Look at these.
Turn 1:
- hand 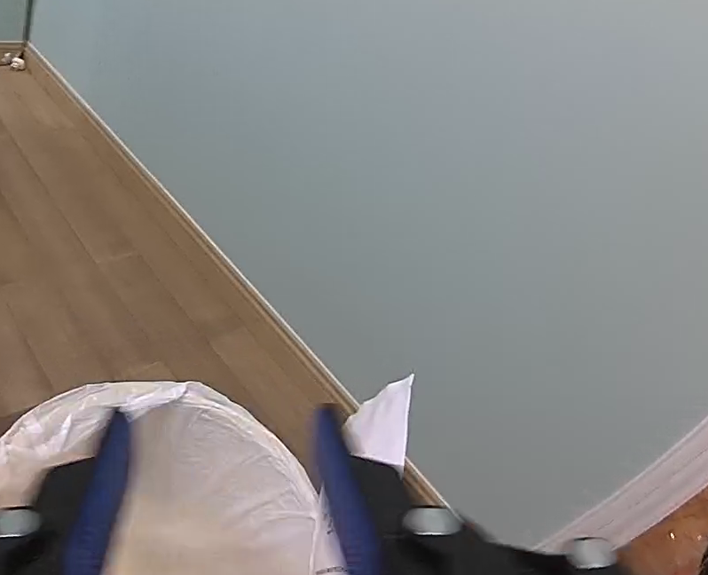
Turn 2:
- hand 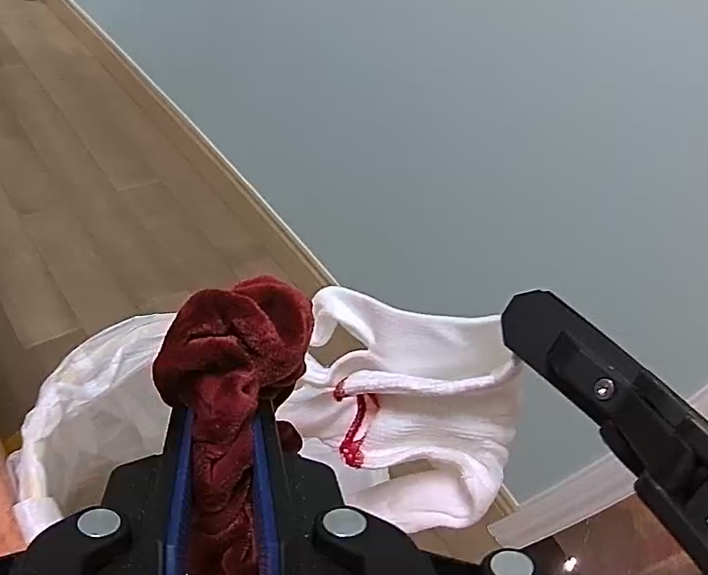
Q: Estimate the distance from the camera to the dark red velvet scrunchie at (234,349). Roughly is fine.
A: Approx. 11 cm
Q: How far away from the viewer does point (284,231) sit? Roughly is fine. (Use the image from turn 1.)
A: Approx. 111 cm
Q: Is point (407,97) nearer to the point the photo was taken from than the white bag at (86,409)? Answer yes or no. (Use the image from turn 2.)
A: No
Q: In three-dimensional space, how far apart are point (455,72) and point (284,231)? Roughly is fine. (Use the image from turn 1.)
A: Approx. 48 cm
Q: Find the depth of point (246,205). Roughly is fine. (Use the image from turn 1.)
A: Approx. 115 cm
